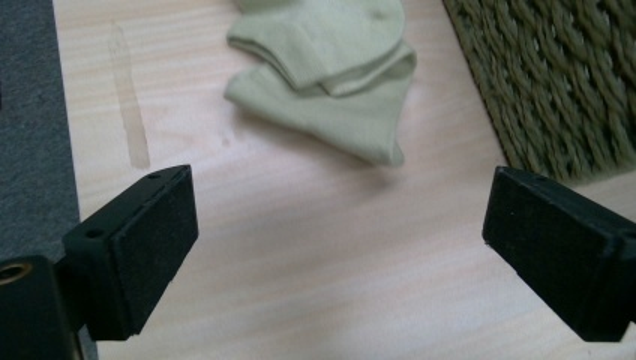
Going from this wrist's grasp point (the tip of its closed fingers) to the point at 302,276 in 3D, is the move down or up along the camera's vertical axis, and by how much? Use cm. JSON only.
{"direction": "down", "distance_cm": 4.6}

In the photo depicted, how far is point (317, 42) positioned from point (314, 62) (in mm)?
13

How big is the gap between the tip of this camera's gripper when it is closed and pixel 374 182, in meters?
0.066

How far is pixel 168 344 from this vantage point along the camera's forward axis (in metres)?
0.149

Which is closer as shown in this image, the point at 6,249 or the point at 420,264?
the point at 420,264

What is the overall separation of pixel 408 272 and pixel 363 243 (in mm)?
27

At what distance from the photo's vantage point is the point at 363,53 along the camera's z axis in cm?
17.9

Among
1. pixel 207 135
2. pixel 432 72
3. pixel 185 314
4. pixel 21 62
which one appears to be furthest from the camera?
pixel 21 62

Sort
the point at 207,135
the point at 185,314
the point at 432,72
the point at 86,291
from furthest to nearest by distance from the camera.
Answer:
the point at 432,72
the point at 207,135
the point at 185,314
the point at 86,291

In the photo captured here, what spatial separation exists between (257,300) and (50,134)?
0.926 m

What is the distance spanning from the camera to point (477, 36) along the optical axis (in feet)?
0.599

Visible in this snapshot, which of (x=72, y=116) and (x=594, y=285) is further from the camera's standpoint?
(x=72, y=116)

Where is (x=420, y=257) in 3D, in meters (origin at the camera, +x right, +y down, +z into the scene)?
(0.053, 0.040, 0.167)

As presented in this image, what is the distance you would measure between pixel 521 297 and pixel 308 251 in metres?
0.112

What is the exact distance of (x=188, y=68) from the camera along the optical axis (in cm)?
18.1

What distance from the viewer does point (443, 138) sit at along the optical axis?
0.602 ft

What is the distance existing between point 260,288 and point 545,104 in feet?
0.525

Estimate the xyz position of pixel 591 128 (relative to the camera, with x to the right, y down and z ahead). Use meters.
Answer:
(0.112, -0.021, 0.132)

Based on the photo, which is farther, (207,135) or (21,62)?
(21,62)

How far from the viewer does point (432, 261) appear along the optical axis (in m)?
0.167

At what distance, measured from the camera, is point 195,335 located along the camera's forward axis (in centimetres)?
15.1

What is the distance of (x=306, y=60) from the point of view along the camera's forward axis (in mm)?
176

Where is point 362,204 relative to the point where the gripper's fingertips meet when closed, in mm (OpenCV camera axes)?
(13, 11, 60)

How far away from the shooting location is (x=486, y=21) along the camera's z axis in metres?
0.174

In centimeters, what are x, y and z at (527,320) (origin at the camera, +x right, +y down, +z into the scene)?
(10.6, 7.1, 16.4)

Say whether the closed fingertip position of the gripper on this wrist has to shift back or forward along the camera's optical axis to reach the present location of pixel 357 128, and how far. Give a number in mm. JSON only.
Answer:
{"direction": "forward", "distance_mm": 44}

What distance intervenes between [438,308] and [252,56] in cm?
16.8
